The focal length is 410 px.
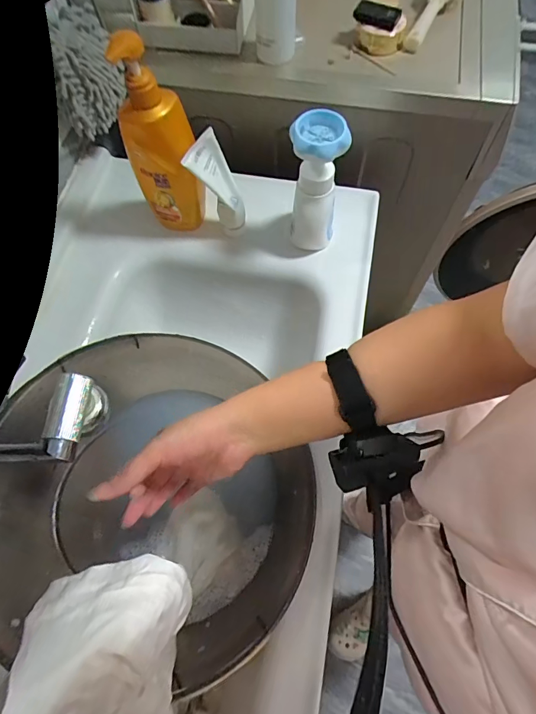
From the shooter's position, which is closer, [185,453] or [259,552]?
[185,453]

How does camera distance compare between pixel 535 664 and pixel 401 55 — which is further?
pixel 401 55

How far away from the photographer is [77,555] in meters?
0.512

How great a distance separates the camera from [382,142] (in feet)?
2.203

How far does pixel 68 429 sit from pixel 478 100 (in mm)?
672

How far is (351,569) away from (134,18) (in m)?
1.362

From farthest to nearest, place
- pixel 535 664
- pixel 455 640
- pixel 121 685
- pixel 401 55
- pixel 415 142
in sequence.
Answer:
pixel 415 142
pixel 401 55
pixel 455 640
pixel 121 685
pixel 535 664

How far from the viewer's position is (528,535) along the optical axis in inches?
8.46

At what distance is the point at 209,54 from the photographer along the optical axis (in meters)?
0.607

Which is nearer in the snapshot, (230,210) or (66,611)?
(66,611)

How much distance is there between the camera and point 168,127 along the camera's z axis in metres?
0.499

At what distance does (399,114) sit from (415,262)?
0.366m

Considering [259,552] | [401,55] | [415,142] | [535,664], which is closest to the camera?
[535,664]

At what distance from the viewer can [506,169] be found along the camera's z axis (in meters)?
1.596

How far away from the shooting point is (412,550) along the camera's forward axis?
367 millimetres

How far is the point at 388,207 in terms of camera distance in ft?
2.656

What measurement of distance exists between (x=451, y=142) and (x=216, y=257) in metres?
0.417

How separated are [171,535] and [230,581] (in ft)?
0.312

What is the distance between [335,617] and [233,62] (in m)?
1.282

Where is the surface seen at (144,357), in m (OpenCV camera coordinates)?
(-0.162, 0.000, 0.536)

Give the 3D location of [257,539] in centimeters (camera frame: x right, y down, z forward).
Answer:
(-1.3, 23.4, 52.2)

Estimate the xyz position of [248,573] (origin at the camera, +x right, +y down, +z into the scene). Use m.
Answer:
(-0.024, 0.269, 0.505)

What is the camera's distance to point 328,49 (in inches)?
23.26
